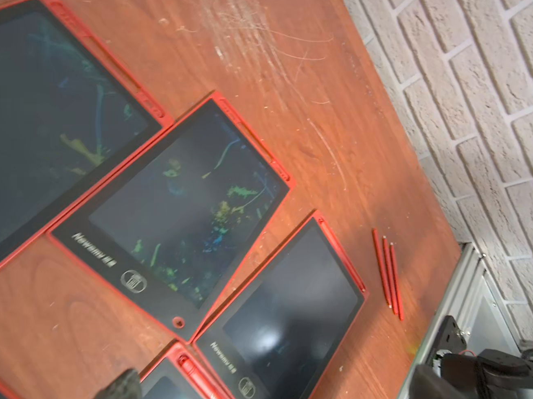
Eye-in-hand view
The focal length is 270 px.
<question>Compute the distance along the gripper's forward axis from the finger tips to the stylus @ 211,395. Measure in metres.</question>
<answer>0.09</answer>
